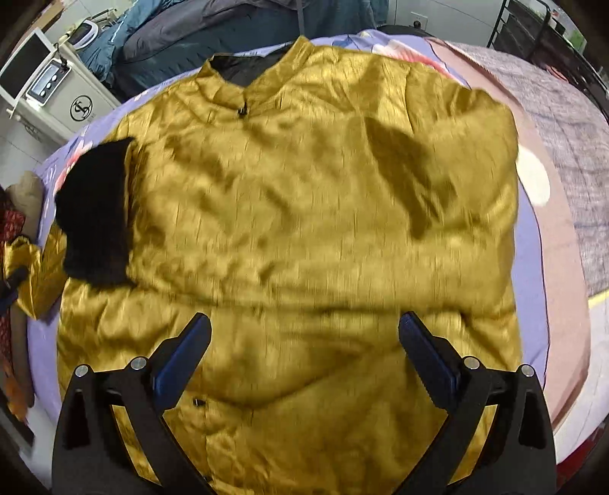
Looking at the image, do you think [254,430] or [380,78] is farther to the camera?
[380,78]

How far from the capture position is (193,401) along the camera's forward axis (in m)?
0.146

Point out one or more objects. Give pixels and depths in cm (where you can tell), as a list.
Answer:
- lavender bedsheet [526,274]
- mustard-gold padded jacket [304,213]: 17.2 cm

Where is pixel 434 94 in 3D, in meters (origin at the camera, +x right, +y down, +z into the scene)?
(0.131, -0.149, 0.167)

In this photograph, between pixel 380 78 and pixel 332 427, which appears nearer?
pixel 332 427

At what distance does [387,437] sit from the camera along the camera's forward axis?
0.380 feet

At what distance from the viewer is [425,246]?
0.488 ft

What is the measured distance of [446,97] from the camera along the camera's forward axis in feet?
0.541

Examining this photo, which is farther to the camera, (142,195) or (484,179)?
(142,195)

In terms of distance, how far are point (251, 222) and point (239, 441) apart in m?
0.177

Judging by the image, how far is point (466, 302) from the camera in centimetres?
13.0

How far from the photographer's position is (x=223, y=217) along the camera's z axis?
0.599 feet

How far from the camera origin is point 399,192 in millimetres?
161

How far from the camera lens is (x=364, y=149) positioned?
17.1 cm

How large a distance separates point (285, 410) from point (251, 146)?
0.218 metres

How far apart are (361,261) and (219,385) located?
14.3 cm

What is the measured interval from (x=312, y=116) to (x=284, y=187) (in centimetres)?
7.3

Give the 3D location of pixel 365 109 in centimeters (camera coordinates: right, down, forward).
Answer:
(5.7, -12.1, 17.7)
